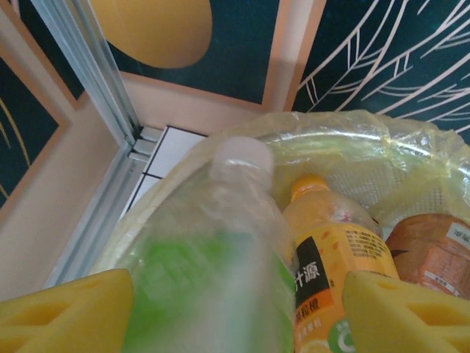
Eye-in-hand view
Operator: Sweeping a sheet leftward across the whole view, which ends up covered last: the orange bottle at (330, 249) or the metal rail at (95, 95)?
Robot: The metal rail.
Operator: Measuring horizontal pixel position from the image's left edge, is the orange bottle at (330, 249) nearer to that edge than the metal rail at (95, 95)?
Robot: No.
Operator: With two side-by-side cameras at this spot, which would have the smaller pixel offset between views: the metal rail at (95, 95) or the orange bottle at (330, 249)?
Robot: The metal rail.
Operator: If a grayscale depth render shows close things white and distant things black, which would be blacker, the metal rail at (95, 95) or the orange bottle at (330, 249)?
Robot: The metal rail.
